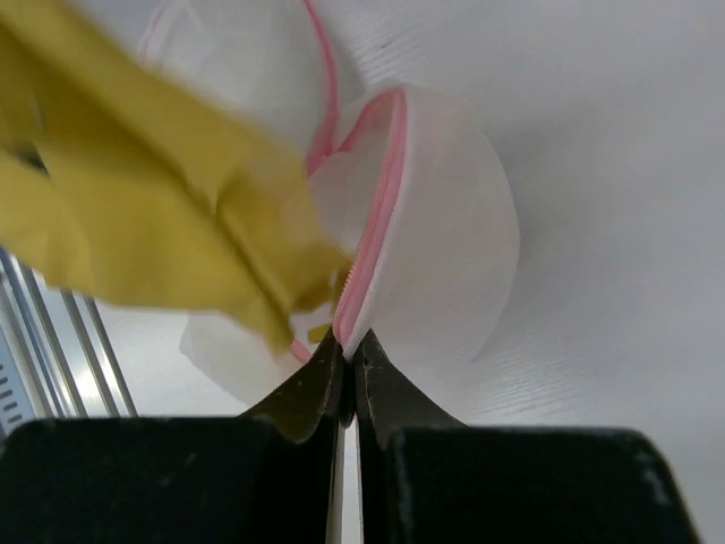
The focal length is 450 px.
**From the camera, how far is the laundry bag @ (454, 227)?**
25.3 centimeters

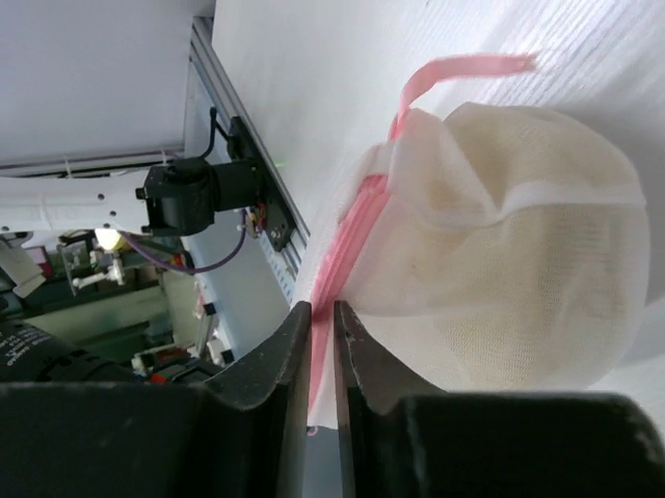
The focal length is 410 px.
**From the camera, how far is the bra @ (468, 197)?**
18.0 centimeters

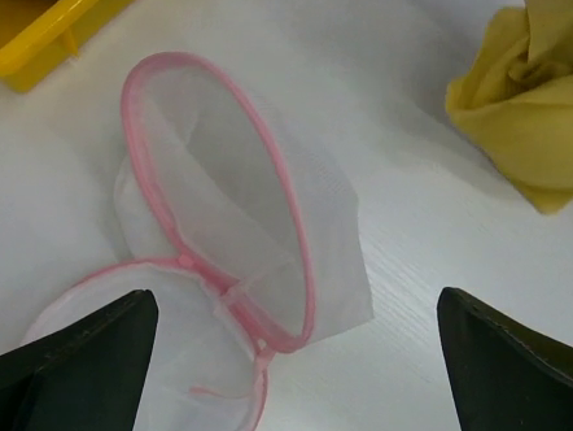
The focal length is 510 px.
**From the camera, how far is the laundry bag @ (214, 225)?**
34.3 centimeters

